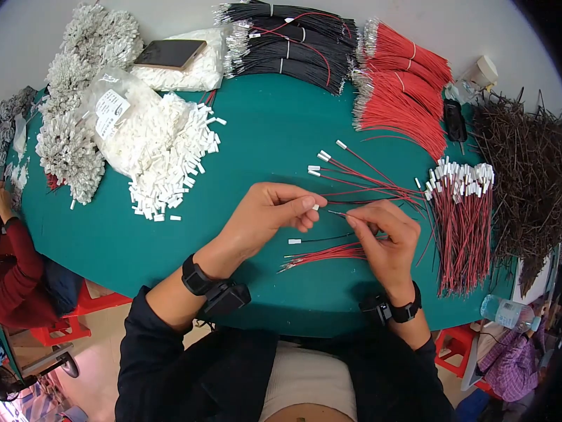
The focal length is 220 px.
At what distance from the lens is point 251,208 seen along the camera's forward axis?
0.802 ft

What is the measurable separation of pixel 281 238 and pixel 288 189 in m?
0.10

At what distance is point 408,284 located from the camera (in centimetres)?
24.1

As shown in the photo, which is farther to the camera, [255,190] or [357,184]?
[357,184]

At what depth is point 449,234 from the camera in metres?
0.33

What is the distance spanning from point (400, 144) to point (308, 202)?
9.96 inches

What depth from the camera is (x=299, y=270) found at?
0.33 m

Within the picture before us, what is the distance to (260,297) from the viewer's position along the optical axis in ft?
1.08

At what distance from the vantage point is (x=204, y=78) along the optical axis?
1.048ft

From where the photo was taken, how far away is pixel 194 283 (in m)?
0.24

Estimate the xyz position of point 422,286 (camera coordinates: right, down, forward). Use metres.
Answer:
(0.285, 0.145, 0.343)

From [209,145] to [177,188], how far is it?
0.09m

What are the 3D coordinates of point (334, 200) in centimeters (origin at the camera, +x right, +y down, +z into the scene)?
(8.8, -1.8, 34.7)

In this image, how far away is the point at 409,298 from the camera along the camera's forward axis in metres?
0.25

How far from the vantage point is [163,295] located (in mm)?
253

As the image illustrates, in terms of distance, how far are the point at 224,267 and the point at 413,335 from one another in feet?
1.04

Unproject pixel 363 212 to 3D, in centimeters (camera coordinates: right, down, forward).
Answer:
(9.7, 0.2, 24.2)

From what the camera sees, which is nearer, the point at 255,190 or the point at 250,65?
the point at 255,190

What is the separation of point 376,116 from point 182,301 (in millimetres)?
443

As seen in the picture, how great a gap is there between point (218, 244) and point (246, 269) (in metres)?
0.11
